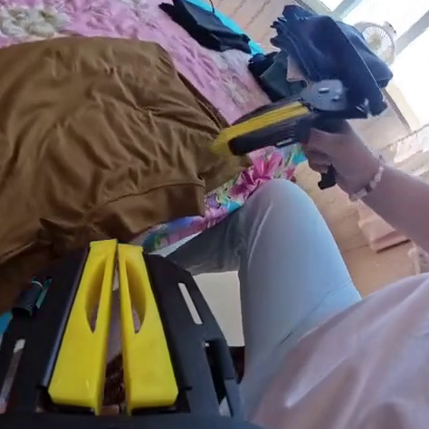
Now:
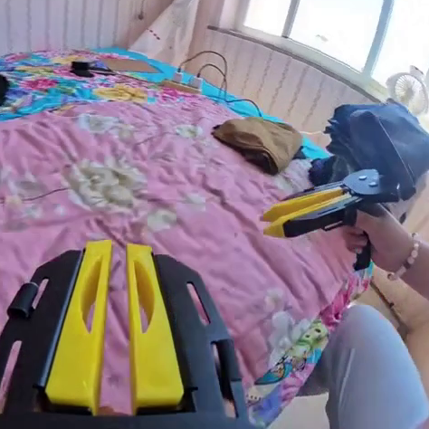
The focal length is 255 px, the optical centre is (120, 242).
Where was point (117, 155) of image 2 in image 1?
[49, 2]
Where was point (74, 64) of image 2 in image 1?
out of view
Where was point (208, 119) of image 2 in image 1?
out of view
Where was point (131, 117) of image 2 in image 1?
out of view
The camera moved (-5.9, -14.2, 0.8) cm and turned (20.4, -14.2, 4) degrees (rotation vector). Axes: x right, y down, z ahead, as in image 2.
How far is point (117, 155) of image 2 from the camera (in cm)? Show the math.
Same point in image 1: (49, 2)
Lens distortion: too large to triangulate
Depth by eye ≈ 59.4 cm
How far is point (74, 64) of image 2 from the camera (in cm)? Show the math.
Same point in image 1: out of view, so can't triangulate
Depth by eye ≈ 108.9 cm
